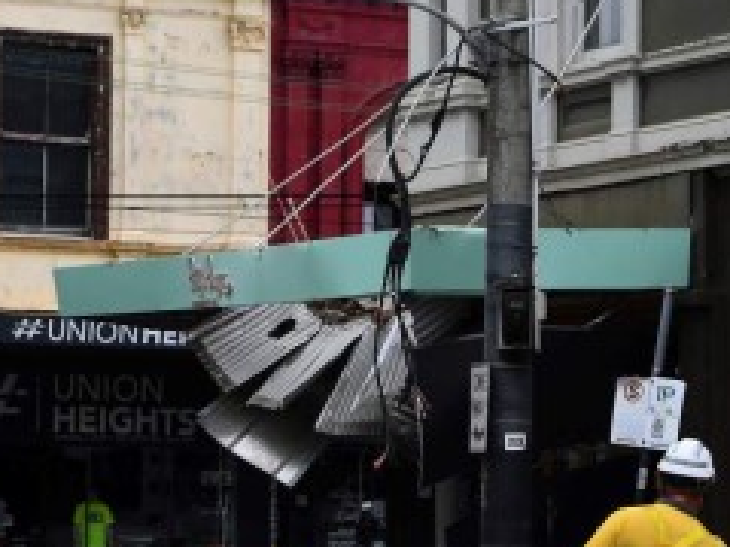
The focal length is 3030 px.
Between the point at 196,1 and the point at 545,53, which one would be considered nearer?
the point at 545,53

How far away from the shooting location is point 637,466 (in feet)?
63.7

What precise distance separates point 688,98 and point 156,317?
4.73 m

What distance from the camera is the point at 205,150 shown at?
35.4 meters

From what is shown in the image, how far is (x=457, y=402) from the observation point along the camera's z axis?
60.8 ft

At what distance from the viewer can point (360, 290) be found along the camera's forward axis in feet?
61.7

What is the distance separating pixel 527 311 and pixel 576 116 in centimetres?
384

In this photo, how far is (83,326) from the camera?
1349 inches

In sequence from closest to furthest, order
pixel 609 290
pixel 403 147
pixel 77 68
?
pixel 609 290, pixel 403 147, pixel 77 68

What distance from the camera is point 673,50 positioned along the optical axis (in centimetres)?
1940

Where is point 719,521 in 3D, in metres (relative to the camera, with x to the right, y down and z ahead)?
(2.22, 1.55, 18.84)

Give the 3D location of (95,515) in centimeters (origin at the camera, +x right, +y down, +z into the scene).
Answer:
(-315, 283, 3549)

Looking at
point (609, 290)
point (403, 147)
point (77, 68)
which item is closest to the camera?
point (609, 290)

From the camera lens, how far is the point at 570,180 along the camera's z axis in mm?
20330

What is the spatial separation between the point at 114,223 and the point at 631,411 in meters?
18.2

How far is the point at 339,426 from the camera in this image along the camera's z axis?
19767 mm

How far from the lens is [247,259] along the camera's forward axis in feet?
65.3

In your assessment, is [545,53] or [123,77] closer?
[545,53]

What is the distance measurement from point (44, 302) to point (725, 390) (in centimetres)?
1708

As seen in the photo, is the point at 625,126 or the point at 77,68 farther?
the point at 77,68

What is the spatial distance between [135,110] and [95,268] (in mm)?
12963

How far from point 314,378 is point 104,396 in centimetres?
1567

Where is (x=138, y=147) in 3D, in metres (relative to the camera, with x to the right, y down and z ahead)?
(-2.60, -1.44, 34.95)
